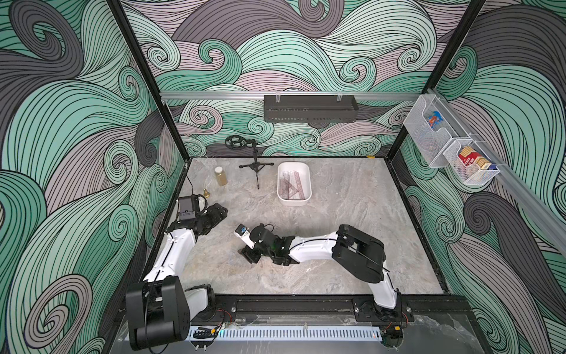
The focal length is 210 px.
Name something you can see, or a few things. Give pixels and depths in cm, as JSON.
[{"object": "white plastic storage box", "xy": [294, 180], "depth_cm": 112.4}, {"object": "long pink ruler", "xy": [300, 188], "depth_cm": 108.6}, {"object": "black front frame beam", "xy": [295, 306], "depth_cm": 77.4}, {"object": "black tripod headphone stand", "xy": [238, 142], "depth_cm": 94.3}, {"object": "spice jar with white lid", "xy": [222, 179], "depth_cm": 108.5}]
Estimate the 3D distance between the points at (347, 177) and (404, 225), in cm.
34.6
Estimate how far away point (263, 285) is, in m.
0.804
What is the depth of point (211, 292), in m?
0.676
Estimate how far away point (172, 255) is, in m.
0.493
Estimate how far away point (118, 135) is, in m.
0.756
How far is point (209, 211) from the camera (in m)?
0.783
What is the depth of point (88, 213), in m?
0.632
